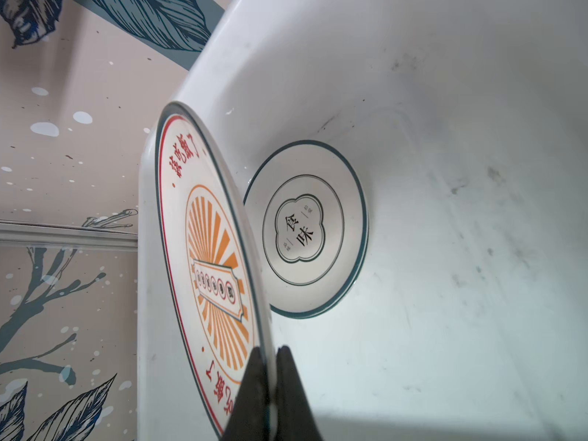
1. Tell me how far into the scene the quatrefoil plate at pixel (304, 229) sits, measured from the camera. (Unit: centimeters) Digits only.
27.3
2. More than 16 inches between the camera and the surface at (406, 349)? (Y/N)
N
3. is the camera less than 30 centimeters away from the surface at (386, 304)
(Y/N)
Y
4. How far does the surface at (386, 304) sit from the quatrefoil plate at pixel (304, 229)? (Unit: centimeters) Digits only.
10.2
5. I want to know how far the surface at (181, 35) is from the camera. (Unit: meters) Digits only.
0.267
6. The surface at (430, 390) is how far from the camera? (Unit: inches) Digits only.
7.8
